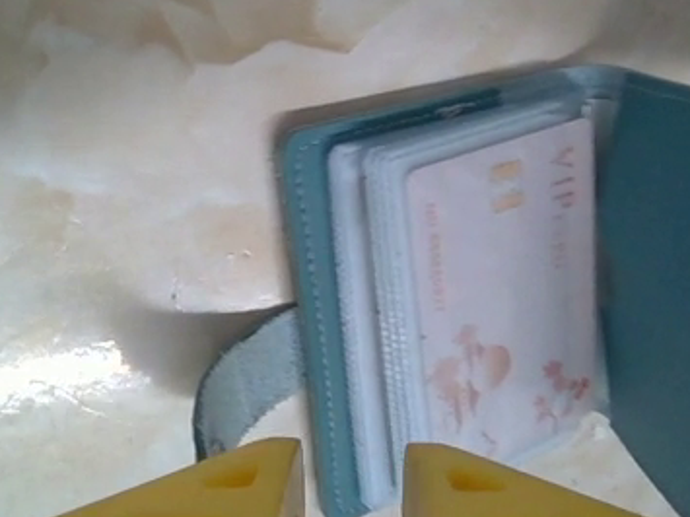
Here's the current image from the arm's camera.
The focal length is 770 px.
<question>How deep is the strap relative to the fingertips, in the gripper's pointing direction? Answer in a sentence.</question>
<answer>Along where the gripper points, the separation between its tips and the strap is 68 mm.</answer>
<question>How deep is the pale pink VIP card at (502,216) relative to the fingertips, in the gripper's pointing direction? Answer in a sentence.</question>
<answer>Along where the gripper points, the separation between its tips and the pale pink VIP card is 90 mm.</answer>
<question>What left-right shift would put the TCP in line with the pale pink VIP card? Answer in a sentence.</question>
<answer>The side-to-side move that centers the gripper on the pale pink VIP card is 34 mm right.</answer>
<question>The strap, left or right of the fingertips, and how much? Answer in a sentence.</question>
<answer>Taken left-right from the claw, the strap is located 22 mm left.</answer>
